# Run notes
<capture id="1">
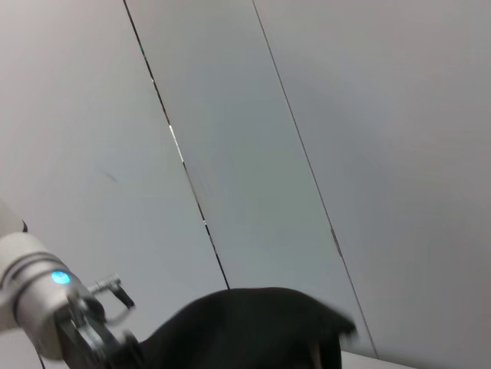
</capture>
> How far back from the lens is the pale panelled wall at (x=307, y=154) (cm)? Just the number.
72.7
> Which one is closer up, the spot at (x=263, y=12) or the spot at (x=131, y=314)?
spot at (x=263, y=12)
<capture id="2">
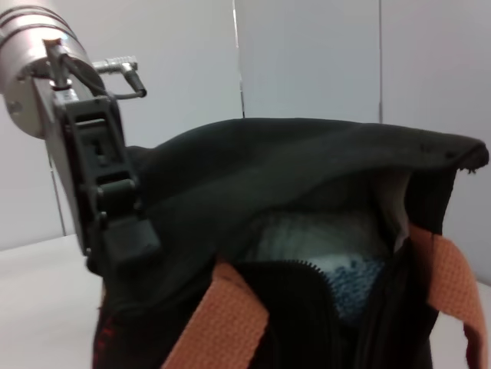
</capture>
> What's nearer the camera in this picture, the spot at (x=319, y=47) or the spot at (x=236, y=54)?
spot at (x=319, y=47)
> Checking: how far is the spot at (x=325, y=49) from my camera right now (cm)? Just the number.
75.1
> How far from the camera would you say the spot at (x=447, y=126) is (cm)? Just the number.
59.1
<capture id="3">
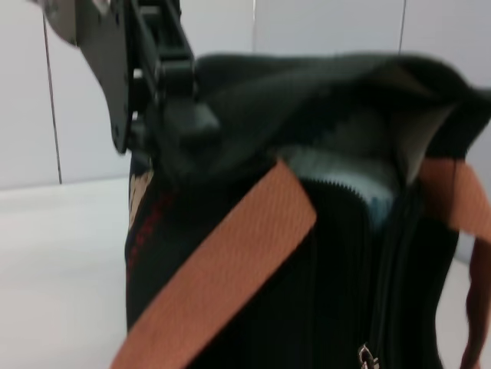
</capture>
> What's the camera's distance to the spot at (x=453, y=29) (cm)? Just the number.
58.2
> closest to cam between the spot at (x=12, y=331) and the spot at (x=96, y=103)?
spot at (x=12, y=331)
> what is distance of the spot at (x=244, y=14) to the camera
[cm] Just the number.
92.8
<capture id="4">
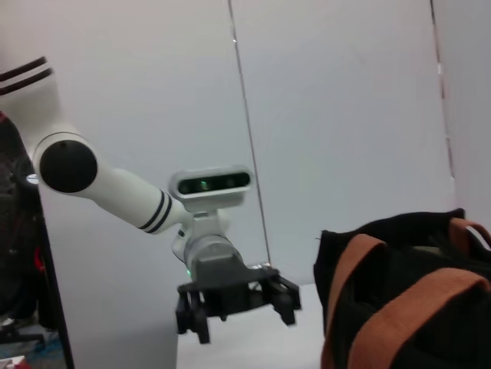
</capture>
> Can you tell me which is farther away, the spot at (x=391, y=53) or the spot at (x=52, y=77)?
spot at (x=391, y=53)
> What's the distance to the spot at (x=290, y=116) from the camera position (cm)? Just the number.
87.3
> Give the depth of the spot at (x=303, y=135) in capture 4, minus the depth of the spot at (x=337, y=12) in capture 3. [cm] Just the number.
12.7
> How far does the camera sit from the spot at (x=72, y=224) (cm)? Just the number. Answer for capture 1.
88.7
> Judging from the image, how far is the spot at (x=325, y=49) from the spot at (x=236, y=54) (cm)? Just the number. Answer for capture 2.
26.1
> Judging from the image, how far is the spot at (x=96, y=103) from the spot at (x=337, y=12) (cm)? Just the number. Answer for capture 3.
44.5
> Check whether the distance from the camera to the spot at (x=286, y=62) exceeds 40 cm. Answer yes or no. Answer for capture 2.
Yes
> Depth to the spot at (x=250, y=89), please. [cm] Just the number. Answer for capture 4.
85.5
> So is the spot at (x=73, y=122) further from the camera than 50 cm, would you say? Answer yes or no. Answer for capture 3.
Yes
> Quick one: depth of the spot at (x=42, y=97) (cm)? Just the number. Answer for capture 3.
79.6
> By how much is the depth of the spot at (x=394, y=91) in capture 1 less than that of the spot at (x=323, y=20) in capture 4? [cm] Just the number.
29.5
